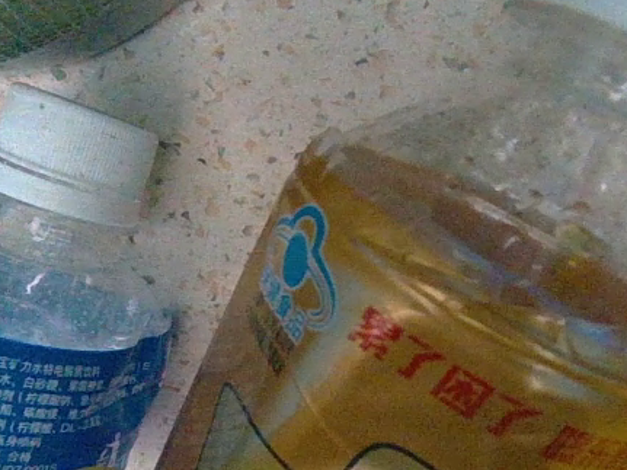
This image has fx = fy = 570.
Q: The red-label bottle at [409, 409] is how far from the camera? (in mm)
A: 56 millimetres.
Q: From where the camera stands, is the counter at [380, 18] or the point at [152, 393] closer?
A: The counter at [380, 18].
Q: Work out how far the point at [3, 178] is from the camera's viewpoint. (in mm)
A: 115 millimetres.
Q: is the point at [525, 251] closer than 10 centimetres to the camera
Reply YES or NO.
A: YES.
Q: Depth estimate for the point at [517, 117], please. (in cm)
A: 10 centimetres.
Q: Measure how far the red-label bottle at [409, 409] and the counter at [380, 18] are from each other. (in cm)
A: 8 centimetres.
